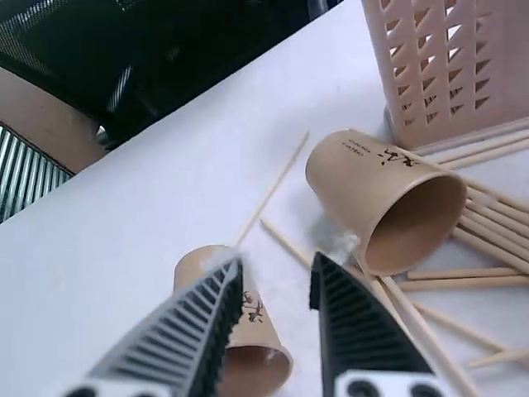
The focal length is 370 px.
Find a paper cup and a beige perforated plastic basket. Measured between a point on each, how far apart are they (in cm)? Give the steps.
Paper cup: pixel (412, 219), depth ≈ 23.8 cm
Beige perforated plastic basket: pixel (452, 57), depth ≈ 22.5 cm
Gap across the image ≈ 10.0 cm
Depth gap = 23.8 − 22.5 = 1.3 cm
Distance = √(gap across the image² + depth gap²) = √(10.0² + 1.3²) = 10.1 cm
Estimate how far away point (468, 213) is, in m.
0.232
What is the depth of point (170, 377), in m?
0.079
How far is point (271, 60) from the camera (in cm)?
44.1
